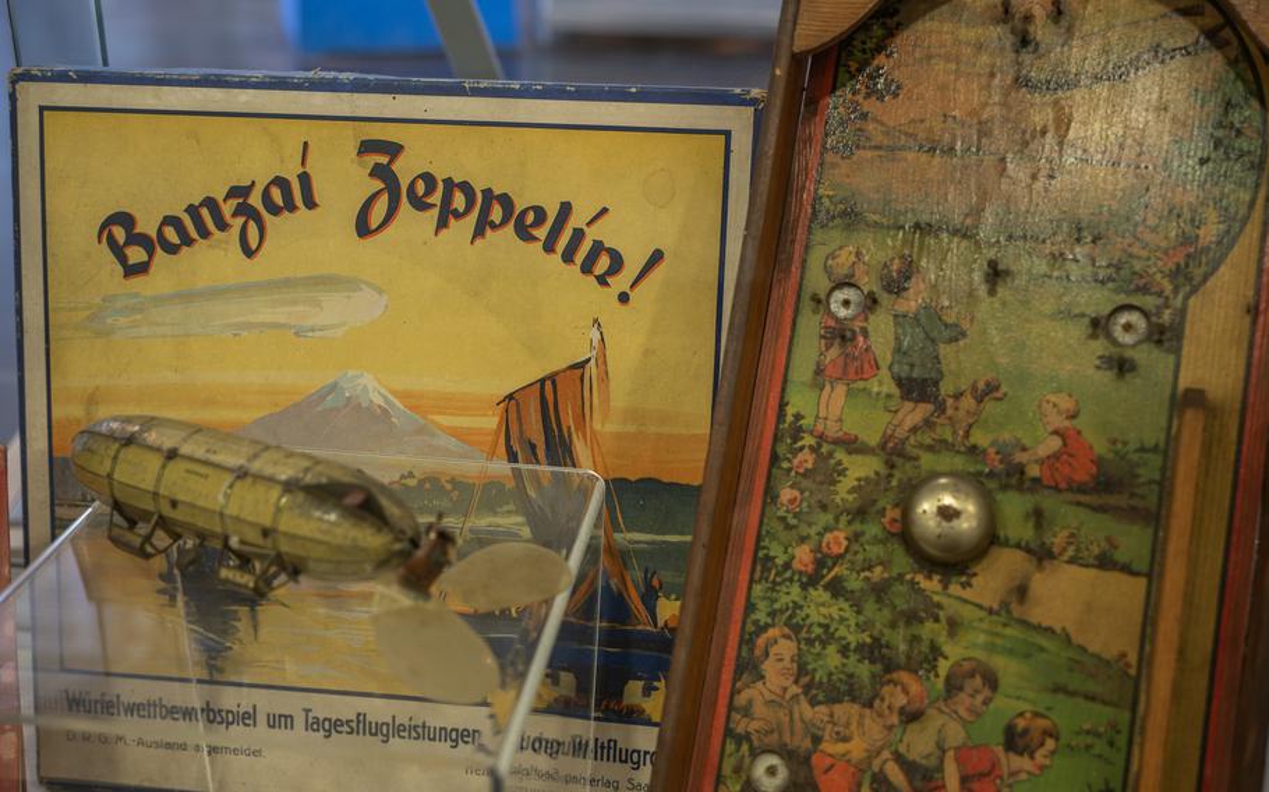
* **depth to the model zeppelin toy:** 55.9cm
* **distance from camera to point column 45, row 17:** 74.7cm
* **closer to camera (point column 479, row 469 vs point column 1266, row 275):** point column 1266, row 275
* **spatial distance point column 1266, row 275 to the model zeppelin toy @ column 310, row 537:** 31.3cm
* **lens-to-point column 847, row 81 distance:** 60.5cm
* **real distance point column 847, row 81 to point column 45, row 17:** 34.9cm
